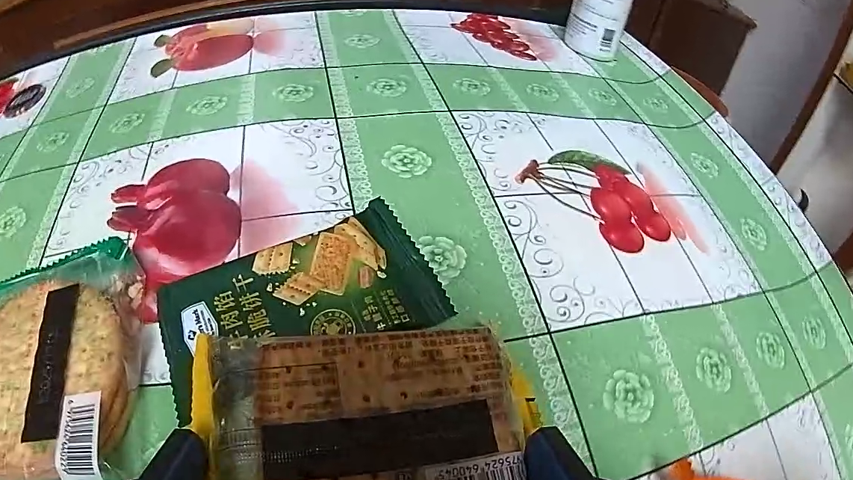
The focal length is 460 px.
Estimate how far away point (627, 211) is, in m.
0.189
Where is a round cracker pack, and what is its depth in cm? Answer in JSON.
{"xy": [48, 370], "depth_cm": 11.9}
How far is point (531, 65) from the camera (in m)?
0.268
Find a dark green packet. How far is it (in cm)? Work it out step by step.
Pixel: (359, 275)
Endpoints: (167, 356), (421, 255)
Size in the image = √((421 - 167)² + (356 - 255)²) = 273 px
Physical size ≈ 9.2 cm
Depth = focal length · physical size / size in the image = 460 · 9.2 / 273 = 15.5 cm
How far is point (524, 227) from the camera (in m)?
0.178
